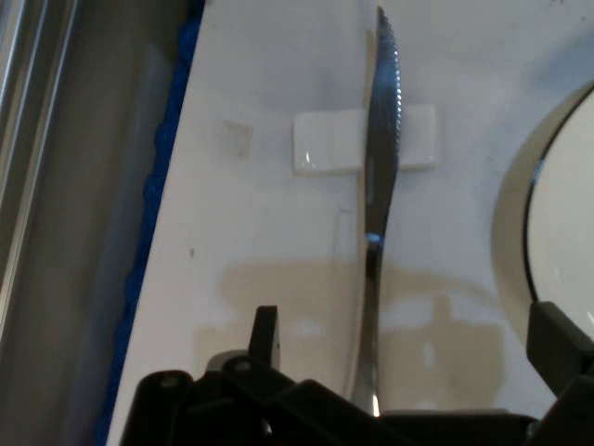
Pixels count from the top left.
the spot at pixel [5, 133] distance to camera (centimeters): 36
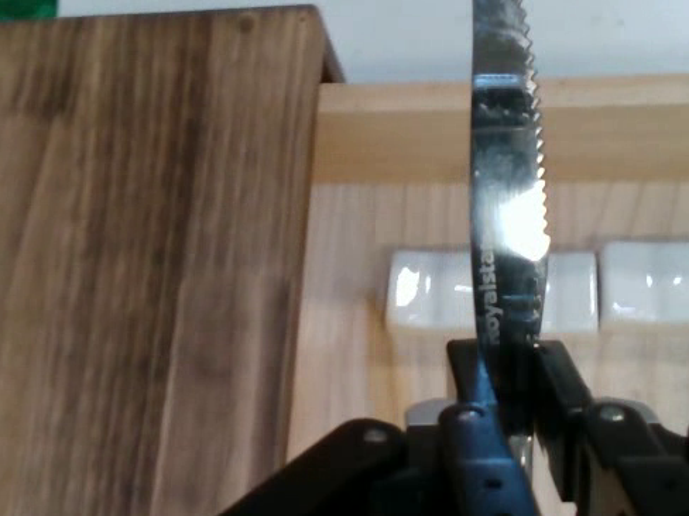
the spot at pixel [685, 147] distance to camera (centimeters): 41
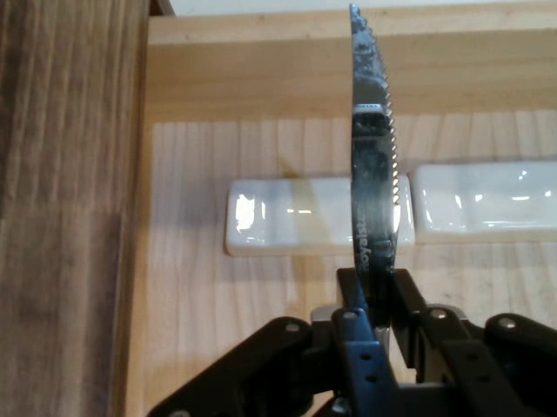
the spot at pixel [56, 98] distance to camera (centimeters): 22
